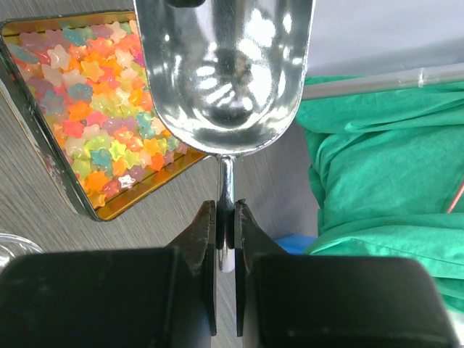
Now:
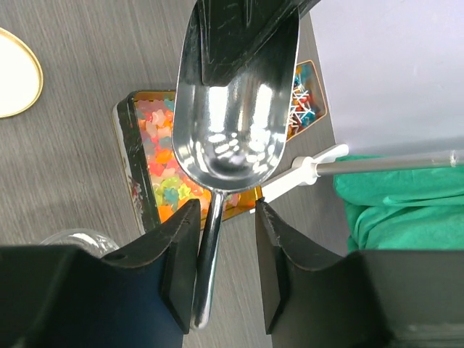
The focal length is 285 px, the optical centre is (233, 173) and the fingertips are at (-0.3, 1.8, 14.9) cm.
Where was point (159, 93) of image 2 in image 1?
[50, 21]
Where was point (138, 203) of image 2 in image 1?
[56, 177]
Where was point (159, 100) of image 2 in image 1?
[54, 30]
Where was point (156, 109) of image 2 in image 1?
[52, 44]
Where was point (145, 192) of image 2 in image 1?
[60, 166]
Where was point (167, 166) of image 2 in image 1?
[87, 123]
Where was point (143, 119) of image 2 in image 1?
[36, 62]
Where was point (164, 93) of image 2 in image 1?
[59, 19]
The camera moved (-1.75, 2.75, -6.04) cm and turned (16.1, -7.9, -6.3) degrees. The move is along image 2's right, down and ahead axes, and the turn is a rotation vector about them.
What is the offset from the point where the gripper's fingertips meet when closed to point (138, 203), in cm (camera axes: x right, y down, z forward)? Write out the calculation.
Match in image 1: (56, 177)
Lens distortion: small
Corrected for the turn = (56, 177) rotated by (-16.1, 7.9, 6.3) degrees = (98, 239)
Disparity in x = 98 - 138 = -40 px
Pixels from centre = 98 - 233 = -135 px
Depth = (focal length * move right - pixels from centre * move ahead) / disparity = (285 * (-1.75) - (-135) * (-6.04)) / (-40) = (-498.75 - 815.4) / (-40) = -1314.15 / (-40) = 32.9 cm
Right of the camera = (x - centre x) * depth / focal length = (138 - 233) * 32.9 / 285 = -11.0 cm
Down from the camera = (y - centre y) * depth / focal length = (203 - 173) * 32.9 / 285 = 3.5 cm
From the fingertips = (right, down, depth) - fingertips = (-11.0, 3.5, 32.9) - (-0.3, 1.8, 14.9) = (-10.7, 1.7, 18.0) cm
If I closed now, would that point be between the fingertips? no
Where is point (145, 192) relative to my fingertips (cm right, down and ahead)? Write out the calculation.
Match in image 1: (60, 166)
Lens distortion: small
Corrected for the turn = (60, 166) rotated by (-16.1, 7.9, 6.3) degrees = (104, 229)
Disparity in x = 104 - 145 = -41 px
Pixels from centre = 104 - 233 = -129 px
Depth = (focal length * move right - pixels from centre * move ahead) / disparity = (285 * (-1.75) - (-129) * (-6.04)) / (-41) = (-498.75 - 779.16) / (-41) = -1277.91 / (-41) = 31.2 cm
Right of the camera = (x - centre x) * depth / focal length = (145 - 233) * 31.2 / 285 = -9.6 cm
Down from the camera = (y - centre y) * depth / focal length = (192 - 173) * 31.2 / 285 = 2.1 cm
From the fingertips = (right, down, depth) - fingertips = (-9.6, 2.1, 31.2) - (-0.3, 1.8, 14.9) = (-9.3, 0.3, 16.3) cm
If I closed now, would that point be between the fingertips? no
